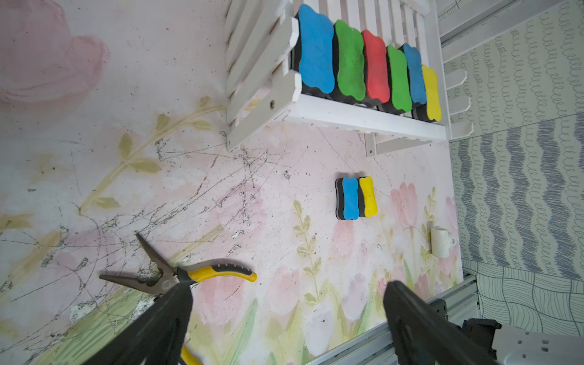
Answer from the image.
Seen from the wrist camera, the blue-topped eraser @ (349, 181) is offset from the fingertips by 111 mm right.
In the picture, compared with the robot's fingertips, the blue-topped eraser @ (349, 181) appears higher.
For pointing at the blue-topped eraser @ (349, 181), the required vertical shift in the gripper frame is down.
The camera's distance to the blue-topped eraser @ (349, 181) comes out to 367 mm.
